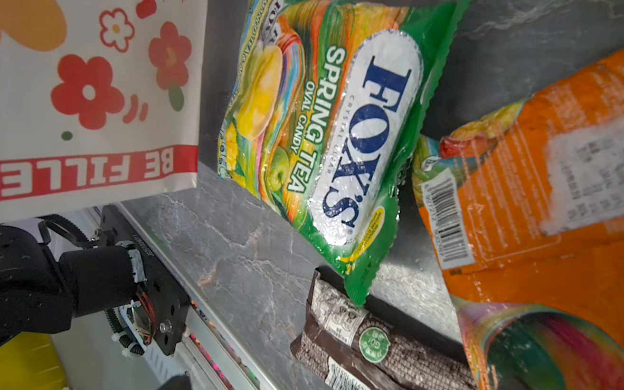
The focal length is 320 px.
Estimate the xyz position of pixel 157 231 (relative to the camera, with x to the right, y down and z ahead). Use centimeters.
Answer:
(-16.2, 3.7, 35.8)

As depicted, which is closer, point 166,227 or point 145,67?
point 145,67

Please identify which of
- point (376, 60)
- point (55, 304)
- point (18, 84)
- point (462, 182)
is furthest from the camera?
point (55, 304)

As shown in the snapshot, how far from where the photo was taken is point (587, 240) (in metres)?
0.089

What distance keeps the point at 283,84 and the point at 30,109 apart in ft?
0.423

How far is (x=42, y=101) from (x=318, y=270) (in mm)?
172

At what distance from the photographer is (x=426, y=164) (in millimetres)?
132

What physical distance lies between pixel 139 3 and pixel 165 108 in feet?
0.184

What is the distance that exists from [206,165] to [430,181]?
0.217 meters

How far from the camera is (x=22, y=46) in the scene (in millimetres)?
171

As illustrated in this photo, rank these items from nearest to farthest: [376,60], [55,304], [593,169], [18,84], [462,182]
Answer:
[593,169], [462,182], [376,60], [18,84], [55,304]

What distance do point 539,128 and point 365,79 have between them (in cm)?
7.6

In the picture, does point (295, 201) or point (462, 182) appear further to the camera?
point (295, 201)

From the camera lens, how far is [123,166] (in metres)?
0.220

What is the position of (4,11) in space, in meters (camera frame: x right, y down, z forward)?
(-0.139, -0.077, 0.164)

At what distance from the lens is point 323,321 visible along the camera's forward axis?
18.3 cm

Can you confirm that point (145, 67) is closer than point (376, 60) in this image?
No

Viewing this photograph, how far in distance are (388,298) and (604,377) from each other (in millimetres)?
100

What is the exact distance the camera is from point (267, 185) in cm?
19.2

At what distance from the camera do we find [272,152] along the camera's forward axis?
0.611 feet

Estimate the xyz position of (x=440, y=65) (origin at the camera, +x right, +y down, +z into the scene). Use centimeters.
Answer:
(5.5, -5.2, 13.4)

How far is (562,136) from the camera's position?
0.314ft

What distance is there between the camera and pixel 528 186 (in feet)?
0.328
